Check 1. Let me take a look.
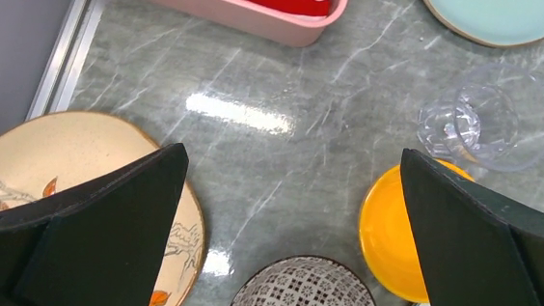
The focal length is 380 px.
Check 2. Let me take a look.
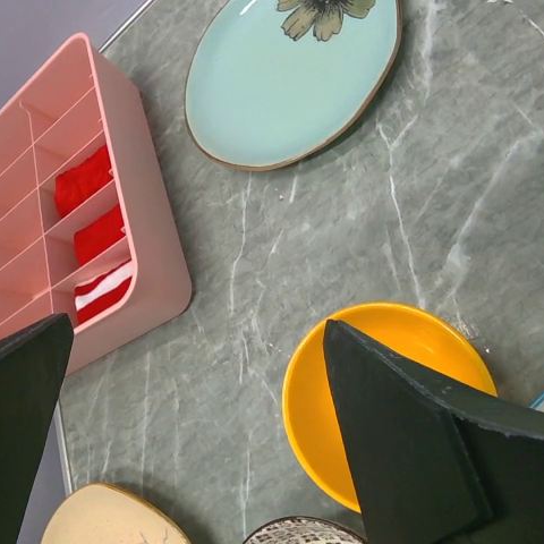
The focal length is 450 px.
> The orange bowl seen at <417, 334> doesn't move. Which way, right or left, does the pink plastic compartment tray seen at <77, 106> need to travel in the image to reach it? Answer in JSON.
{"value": "right"}
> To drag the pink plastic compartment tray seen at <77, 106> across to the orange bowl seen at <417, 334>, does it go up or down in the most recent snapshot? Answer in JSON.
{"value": "down"}
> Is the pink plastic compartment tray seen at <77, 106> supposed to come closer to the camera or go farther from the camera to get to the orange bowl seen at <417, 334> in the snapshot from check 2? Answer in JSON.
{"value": "closer"}
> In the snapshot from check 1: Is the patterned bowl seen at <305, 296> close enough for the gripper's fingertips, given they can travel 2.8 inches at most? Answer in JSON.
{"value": false}
